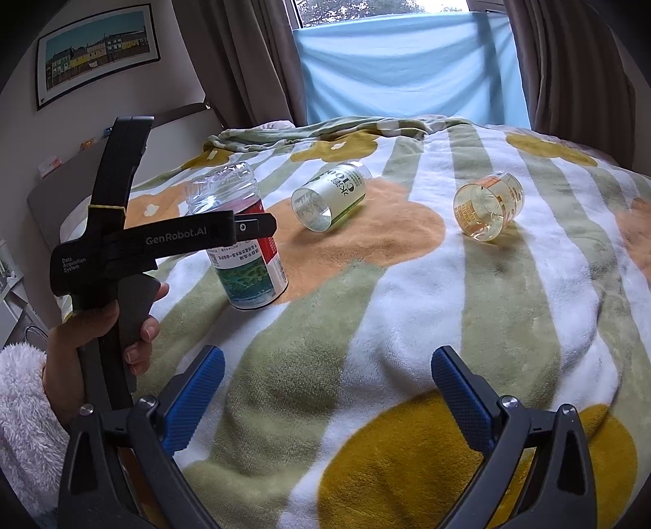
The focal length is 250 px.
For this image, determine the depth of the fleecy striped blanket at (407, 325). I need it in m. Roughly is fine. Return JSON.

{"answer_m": 0.15}

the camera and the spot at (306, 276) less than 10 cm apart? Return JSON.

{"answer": false}

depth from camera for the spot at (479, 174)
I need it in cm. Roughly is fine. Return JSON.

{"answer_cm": 33}

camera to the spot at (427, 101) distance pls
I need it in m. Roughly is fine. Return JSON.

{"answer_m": 0.85}

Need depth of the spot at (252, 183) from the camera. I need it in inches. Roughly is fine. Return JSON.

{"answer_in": 7}

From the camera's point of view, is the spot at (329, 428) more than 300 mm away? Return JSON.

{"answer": false}

